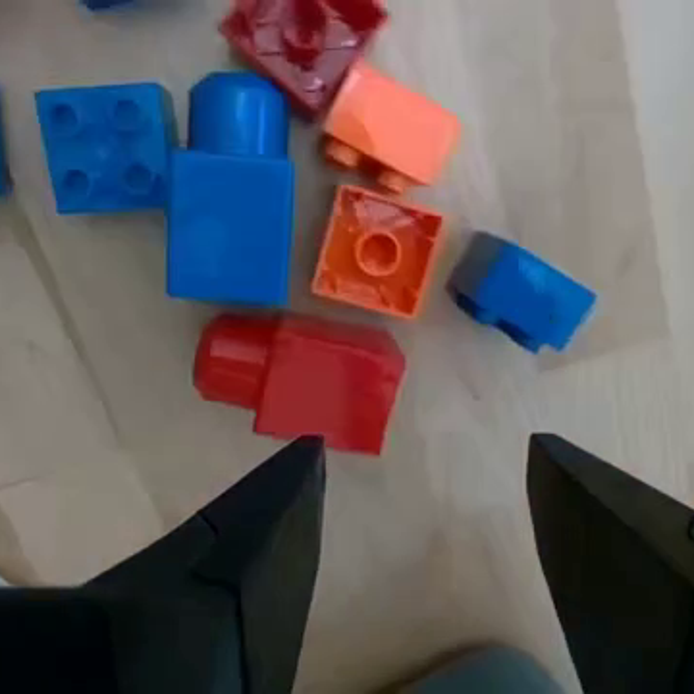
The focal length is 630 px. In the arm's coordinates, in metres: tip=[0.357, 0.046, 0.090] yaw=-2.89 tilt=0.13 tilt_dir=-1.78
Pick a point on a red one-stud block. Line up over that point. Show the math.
Red one-stud block: pixel (307, 369)
Spot straight below the gripper: (390, 354)
Offset right in the image ~ -0.024 m
Offset up in the image ~ -0.004 m
Image right, in the arm's axes = (cos(yaw), sin(yaw)) = (cos(-2.89), sin(-2.89)) = (-0.969, -0.249)
Image up, in the arm's axes = (-sin(yaw), cos(yaw)) = (0.249, -0.969)
Move = offset right * image right + offset up * image up = -0.024 * (-0.969, -0.249) + (-0.004) * (0.249, -0.969) = (0.022, 0.010) m
New position = tip + move = (0.357, 0.046) + (0.022, 0.010) = (0.379, 0.056) m
Length of the move = sqrt(0.022**2 + 0.010**2) = 0.024 m
Lined up before the move (within 0.02 m)? 0.024 >= 0.02, so no
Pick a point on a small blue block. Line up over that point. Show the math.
Small blue block: pixel (108, 124)
Spot straight below the gripper: (390, 354)
Offset right in the image ~ -0.075 m
Offset up in the image ~ 0.062 m
Image right, in the arm's axes = (cos(yaw), sin(yaw)) = (cos(-2.89), sin(-2.89)) = (-0.969, -0.249)
Image up, in the arm's axes = (-sin(yaw), cos(yaw)) = (0.249, -0.969)
Move = offset right * image right + offset up * image up = -0.075 * (-0.969, -0.249) + 0.062 * (0.249, -0.969) = (0.088, -0.041) m
New position = tip + move = (0.357, 0.046) + (0.088, -0.041) = (0.445, 0.005) m
Length of the move = sqrt(0.088**2 + (-0.041)**2) = 0.097 m
Lined up before the move (within 0.02 m)? 0.097 >= 0.02, so no
